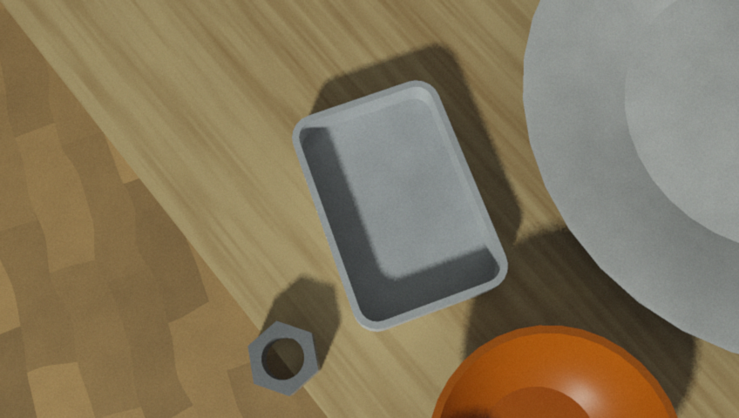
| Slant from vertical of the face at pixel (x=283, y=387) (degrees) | 90° |
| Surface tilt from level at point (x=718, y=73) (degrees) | 0° |
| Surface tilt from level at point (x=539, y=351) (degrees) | 56° |
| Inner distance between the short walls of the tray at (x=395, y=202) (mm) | 89 millimeters |
